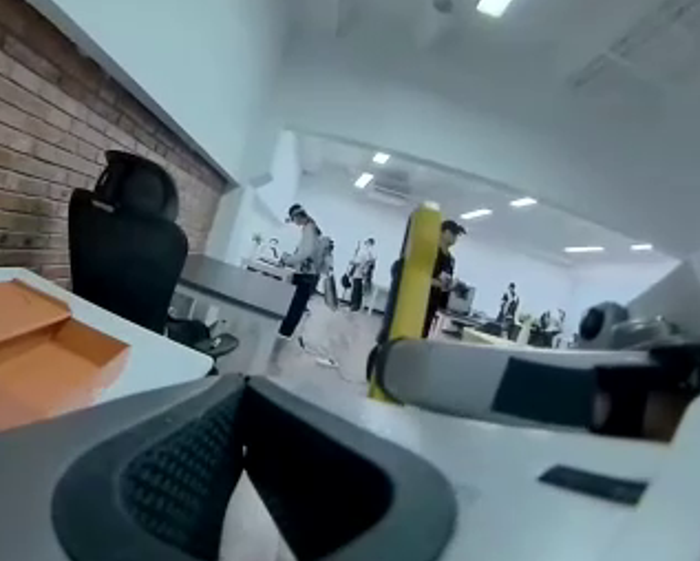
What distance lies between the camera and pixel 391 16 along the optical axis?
2534mm

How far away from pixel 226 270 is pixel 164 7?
1.539 meters

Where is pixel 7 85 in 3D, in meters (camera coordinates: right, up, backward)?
(-0.827, 0.468, -0.441)

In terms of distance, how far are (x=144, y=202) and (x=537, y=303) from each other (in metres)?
5.487

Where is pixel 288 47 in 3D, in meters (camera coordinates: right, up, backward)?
(-0.467, 2.185, -2.632)

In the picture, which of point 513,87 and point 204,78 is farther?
point 513,87

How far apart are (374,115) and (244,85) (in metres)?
1.316

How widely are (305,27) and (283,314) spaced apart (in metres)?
2.799

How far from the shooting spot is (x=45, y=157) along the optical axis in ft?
2.211

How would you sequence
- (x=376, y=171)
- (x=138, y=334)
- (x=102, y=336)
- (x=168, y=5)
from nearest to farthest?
(x=102, y=336) → (x=138, y=334) → (x=168, y=5) → (x=376, y=171)

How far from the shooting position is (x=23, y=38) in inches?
16.54

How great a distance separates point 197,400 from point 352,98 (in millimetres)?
3173

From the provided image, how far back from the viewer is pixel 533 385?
0.115 metres

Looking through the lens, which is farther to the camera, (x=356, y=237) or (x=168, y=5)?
(x=356, y=237)

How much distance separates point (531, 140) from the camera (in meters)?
3.093

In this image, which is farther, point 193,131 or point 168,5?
point 193,131

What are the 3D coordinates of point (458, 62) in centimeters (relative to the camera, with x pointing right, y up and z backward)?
(117.3, 201.8, -289.6)

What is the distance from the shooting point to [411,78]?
2.846 metres

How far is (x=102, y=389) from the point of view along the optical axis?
37.4 centimetres

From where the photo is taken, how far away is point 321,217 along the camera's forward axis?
460.1 centimetres

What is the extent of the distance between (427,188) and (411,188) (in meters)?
0.239

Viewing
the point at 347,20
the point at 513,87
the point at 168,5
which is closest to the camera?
the point at 168,5

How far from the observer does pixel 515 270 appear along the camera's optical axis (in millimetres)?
4982
